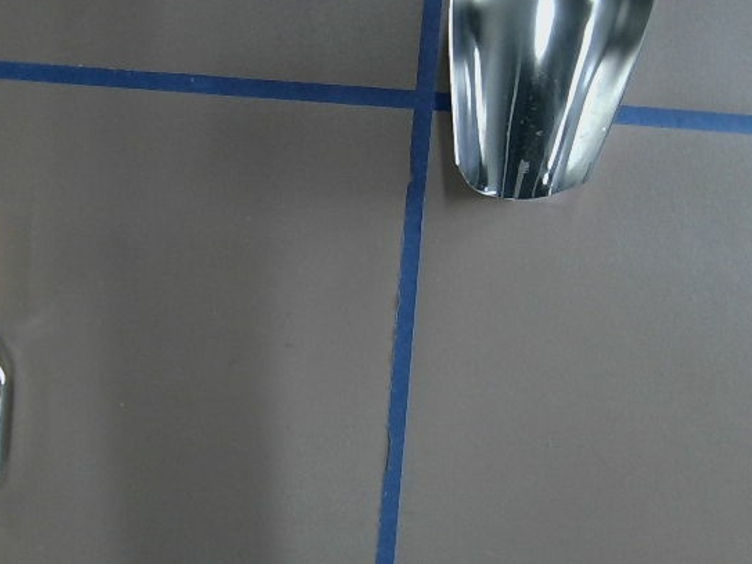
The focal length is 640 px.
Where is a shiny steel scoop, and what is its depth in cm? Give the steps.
Pixel: (551, 47)
Endpoints: (448, 57), (637, 57)
Apparent size = 637 - 448 = 189 px
Physical size ≈ 9.2 cm
Distance = focal length · physical size / apparent size = 640 · 9.2 / 189 = 31.2 cm
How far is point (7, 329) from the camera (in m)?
0.350
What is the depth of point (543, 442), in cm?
34.5
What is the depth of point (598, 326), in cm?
34.3
